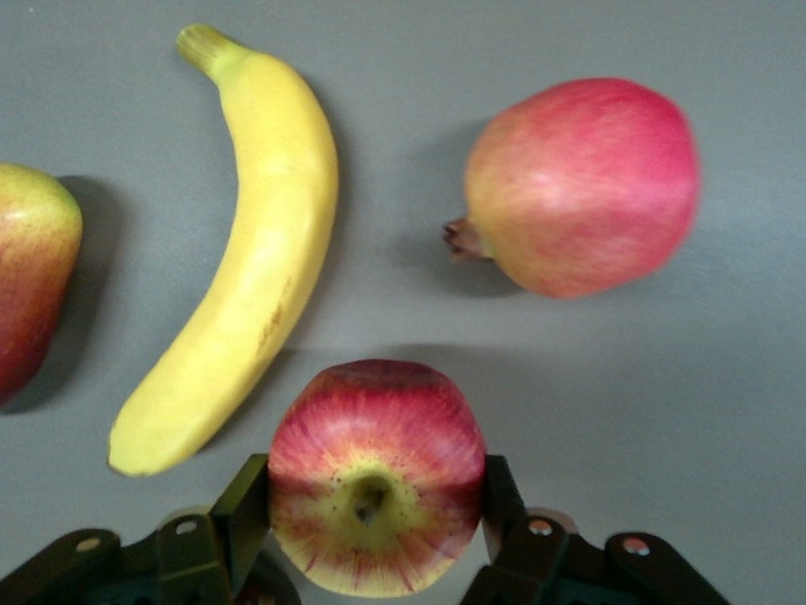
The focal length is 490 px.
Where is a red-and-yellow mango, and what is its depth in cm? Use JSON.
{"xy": [32, 282], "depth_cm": 18.9}
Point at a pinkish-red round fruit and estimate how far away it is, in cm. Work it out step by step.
Pixel: (579, 183)
Endpoints: (472, 149), (692, 224)
Size in pixels = √((692 − 472)² + (224 − 149)²) = 232 px
Actual size ≈ 7.3 cm
Distance from the camera = focal length × actual size / size in pixels = 490 × 7.3 / 232 = 15.4 cm
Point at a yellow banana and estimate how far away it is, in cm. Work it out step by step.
Pixel: (246, 265)
Endpoints: (201, 446), (268, 56)
Size in pixels = √((268 − 201)² + (446 − 56)²) = 396 px
Actual size ≈ 16.1 cm
Distance from the camera = focal length × actual size / size in pixels = 490 × 16.1 / 396 = 19.9 cm
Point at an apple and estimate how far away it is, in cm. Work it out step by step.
Pixel: (379, 473)
Endpoints: (268, 469), (481, 488)
Size in pixels = √((481 − 268)² + (488 − 469)²) = 214 px
Actual size ≈ 6.1 cm
Distance from the camera = focal length × actual size / size in pixels = 490 × 6.1 / 214 = 14.0 cm
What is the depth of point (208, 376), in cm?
19.0
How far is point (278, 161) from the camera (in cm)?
18.1
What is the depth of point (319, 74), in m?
0.212
